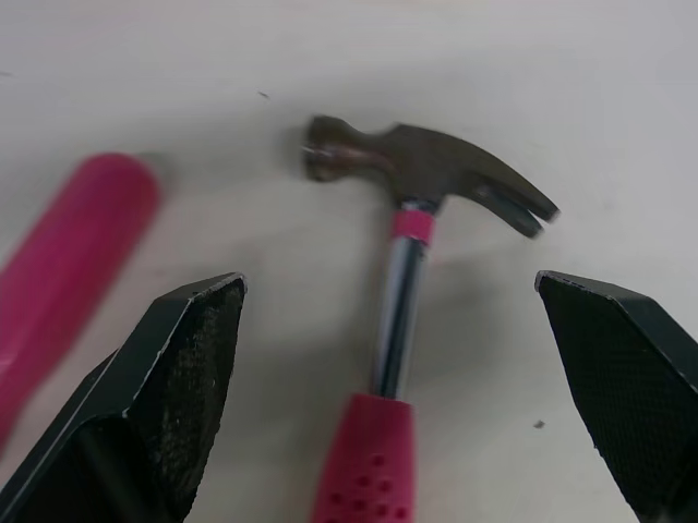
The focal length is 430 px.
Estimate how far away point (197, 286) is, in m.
0.085
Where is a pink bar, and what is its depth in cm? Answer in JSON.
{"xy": [410, 223], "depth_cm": 12.1}
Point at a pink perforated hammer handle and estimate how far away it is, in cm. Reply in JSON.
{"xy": [366, 484], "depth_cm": 9.4}
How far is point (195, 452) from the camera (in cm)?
7.0
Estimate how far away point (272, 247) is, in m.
0.125
